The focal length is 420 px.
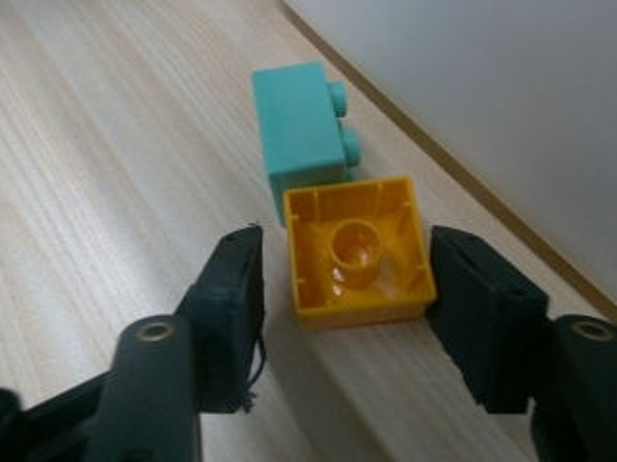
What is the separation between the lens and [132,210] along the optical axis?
0.130 meters

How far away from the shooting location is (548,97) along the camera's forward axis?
0.261 feet

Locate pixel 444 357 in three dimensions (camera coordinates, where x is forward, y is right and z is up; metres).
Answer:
(0.108, 0.035, -0.033)

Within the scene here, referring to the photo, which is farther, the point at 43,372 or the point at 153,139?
the point at 153,139

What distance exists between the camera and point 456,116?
105 millimetres

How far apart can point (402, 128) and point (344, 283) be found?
2.55 inches

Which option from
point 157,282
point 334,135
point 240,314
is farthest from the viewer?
point 157,282

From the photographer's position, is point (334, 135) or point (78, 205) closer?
point (334, 135)

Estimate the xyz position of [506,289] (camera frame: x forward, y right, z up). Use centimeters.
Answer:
(6.9, 3.3, -1.0)

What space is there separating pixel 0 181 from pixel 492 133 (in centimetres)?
14.9

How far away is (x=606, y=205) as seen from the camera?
3.32 inches

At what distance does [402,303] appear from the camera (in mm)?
83

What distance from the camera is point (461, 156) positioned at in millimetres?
113

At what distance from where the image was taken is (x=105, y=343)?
11.4 cm

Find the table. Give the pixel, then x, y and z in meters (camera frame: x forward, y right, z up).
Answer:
(47, 145), at (0.141, -0.089, 0.029)

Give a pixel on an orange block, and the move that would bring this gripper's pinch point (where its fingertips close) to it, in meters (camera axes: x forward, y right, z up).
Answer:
(357, 253), offset (-0.018, 0.002, 0.001)

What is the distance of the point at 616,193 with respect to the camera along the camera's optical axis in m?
0.081

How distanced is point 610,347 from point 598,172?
3.6 centimetres

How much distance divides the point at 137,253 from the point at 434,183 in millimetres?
92
